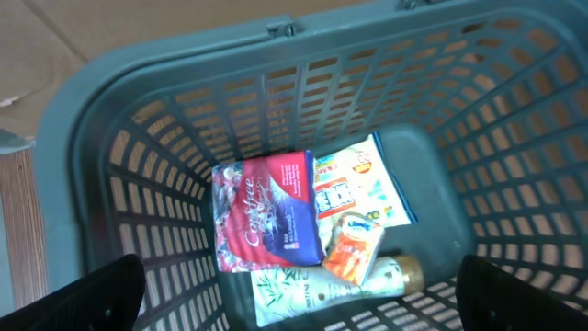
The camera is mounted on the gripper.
Width-wise, the packet at <266, 230> comes in at 4.7 in.
Looking through the camera, the packet at <266, 230> is about 13.5 in away.
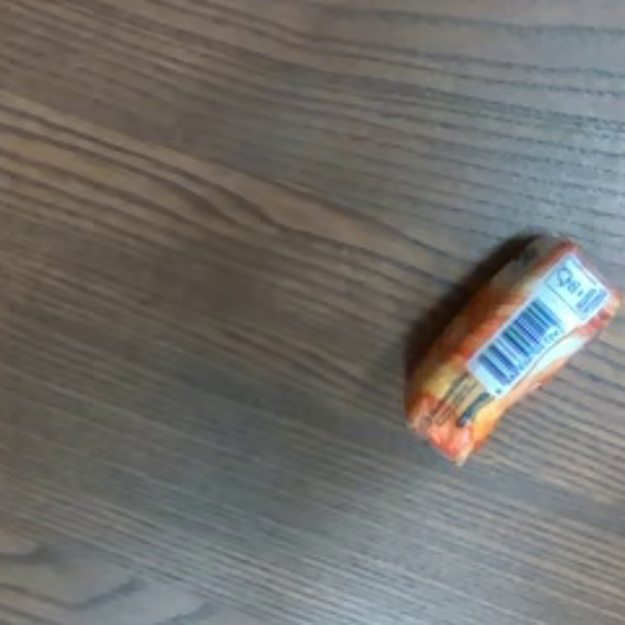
Looking through the camera, the packet at <542, 308> is about 9.9 in away.
